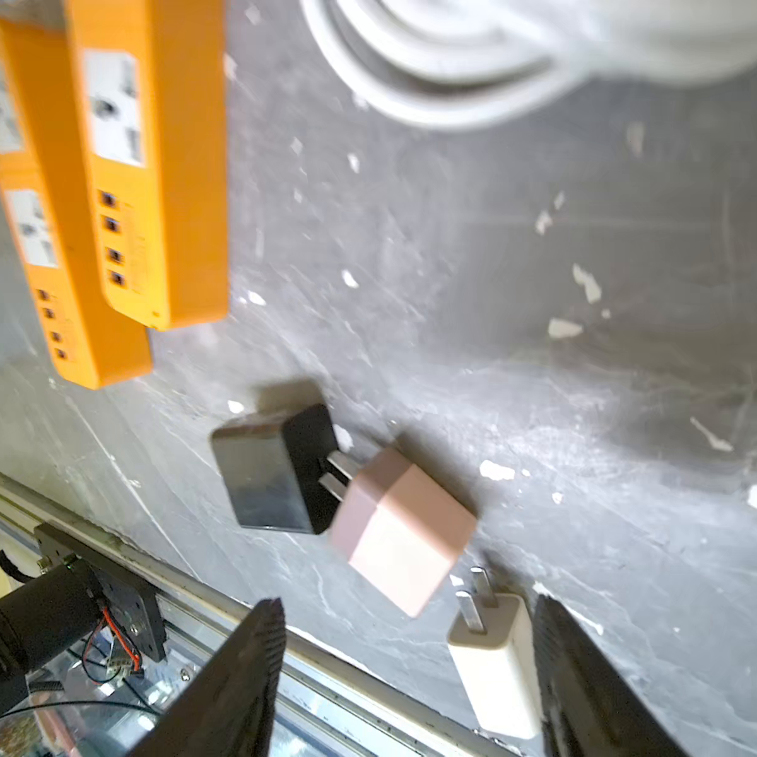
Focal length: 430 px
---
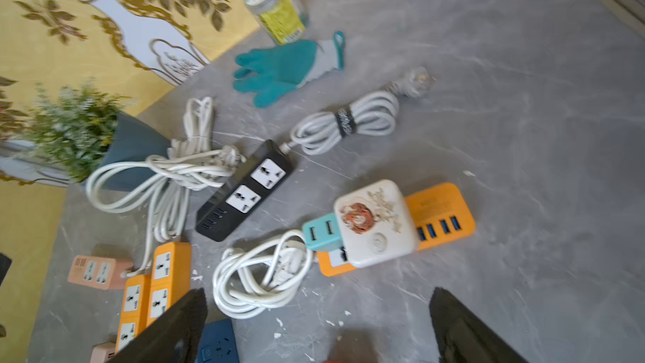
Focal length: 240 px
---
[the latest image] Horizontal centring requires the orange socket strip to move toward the left.
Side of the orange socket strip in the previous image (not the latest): left.
